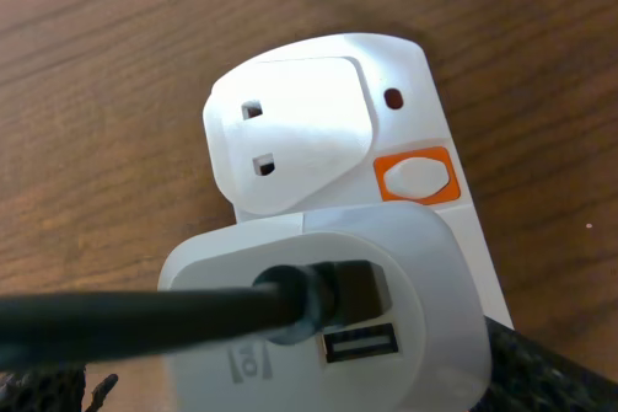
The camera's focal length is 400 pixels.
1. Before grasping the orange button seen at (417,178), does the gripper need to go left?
no
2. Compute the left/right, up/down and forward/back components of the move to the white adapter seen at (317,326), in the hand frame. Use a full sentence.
The three-part move needed to put the fingertips on the white adapter seen at (317,326) is 0.8cm to the right, 4.3cm up and 3.8cm back.
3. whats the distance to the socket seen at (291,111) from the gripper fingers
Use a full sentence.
The gap from the gripper tips to the socket seen at (291,111) is around 7.0cm.
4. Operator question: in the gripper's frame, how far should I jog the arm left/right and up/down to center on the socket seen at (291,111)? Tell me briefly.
Shift 1.1cm to the right and 5.2cm up.
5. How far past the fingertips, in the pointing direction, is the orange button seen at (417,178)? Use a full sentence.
Along the tool axis, the orange button seen at (417,178) sits beyond the tool tip by 3.1cm.
